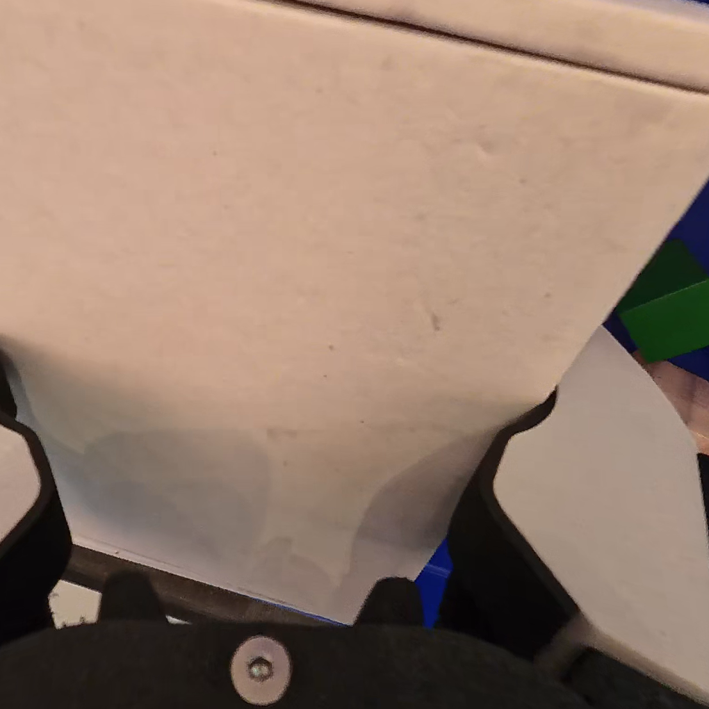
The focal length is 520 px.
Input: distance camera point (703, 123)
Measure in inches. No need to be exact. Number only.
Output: 2
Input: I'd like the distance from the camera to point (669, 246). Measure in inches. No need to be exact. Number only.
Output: 7
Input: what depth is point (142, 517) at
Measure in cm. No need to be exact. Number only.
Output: 13
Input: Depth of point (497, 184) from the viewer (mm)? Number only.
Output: 65
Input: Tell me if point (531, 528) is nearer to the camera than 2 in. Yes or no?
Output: No
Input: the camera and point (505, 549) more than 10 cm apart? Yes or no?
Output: No
